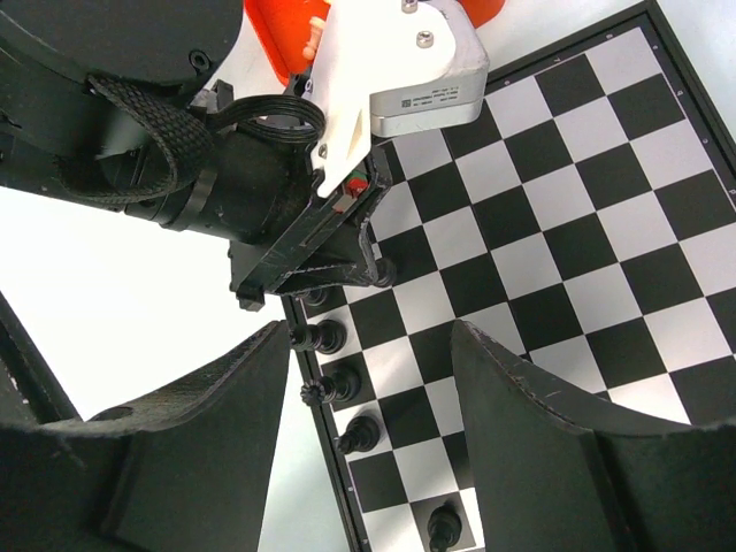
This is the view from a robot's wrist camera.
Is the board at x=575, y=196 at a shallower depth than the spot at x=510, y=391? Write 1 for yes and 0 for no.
0
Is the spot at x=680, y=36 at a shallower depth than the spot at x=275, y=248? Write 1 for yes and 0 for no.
0
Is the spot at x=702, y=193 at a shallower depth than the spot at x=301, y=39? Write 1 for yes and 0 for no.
1
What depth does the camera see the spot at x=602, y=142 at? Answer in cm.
29.1 cm
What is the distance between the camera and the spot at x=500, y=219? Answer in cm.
30.4 cm
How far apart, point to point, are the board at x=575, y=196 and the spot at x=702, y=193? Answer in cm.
7.1 cm
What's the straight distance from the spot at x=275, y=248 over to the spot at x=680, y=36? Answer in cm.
30.7 cm
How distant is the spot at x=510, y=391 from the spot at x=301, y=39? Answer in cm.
39.0 cm
